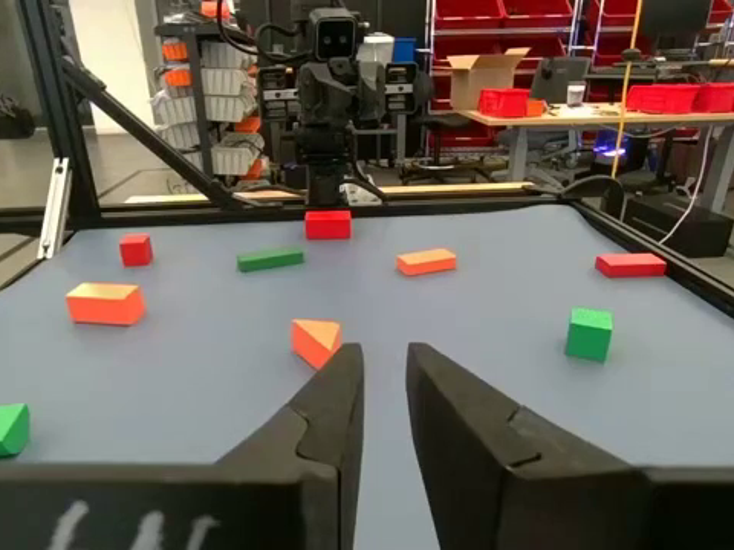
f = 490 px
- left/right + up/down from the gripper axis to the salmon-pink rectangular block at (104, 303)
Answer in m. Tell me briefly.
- It's 0.216 metres to the left and 0.120 metres down.
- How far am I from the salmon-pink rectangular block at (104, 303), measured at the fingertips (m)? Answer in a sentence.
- The gap between the jaw tips and the salmon-pink rectangular block at (104, 303) is about 0.392 metres.
